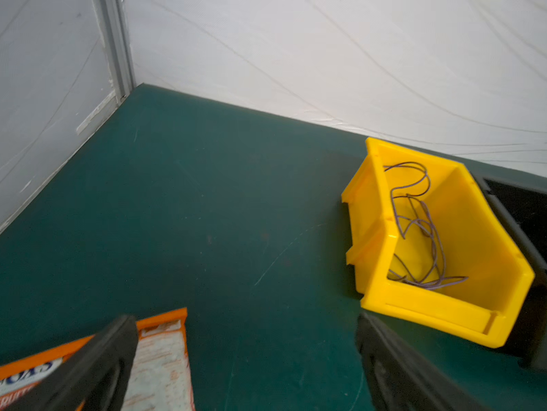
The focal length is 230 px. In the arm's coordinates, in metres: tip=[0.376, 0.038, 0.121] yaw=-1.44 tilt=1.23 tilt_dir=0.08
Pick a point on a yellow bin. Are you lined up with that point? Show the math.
Yellow bin: at (474, 309)
Where the gripper would land if lowered straight down: (223, 375)
Offset right in the picture ≈ 0.204 m
Offset up in the picture ≈ 0.042 m
Picture right, in the arm's axes = (cos(yaw), sin(yaw)) = (cos(-1.44), sin(-1.44)) = (0.130, -0.991)
Picture up, in the arm's axes = (-sin(yaw), cos(yaw)) = (0.991, 0.130)
Move = offset right · picture right + offset up · picture up = 0.204 · (0.130, -0.991) + 0.042 · (0.991, 0.130) = (0.068, -0.197) m
New position = tip + move = (0.376, 0.038) + (0.068, -0.197) = (0.444, -0.159) m
Length of the move = √(0.068² + (-0.197)²) = 0.208 m
Lined up (within 0.02 m)? 0.208 ≥ 0.02, so no
